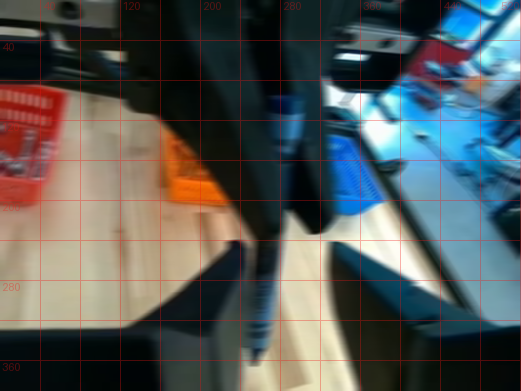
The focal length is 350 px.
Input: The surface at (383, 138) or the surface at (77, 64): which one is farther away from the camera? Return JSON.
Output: {"value": "surface at (383, 138)"}
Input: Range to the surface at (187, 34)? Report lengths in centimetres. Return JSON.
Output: {"value_cm": 8.9}
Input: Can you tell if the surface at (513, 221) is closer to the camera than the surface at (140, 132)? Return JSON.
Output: {"value": false}
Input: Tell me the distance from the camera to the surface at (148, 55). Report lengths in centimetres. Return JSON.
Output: {"value_cm": 10.7}
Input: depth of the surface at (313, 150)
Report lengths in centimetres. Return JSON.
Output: {"value_cm": 9.1}
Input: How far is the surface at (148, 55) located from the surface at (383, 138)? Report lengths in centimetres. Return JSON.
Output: {"value_cm": 304.9}
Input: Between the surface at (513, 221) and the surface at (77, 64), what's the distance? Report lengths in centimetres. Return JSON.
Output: {"value_cm": 312.0}
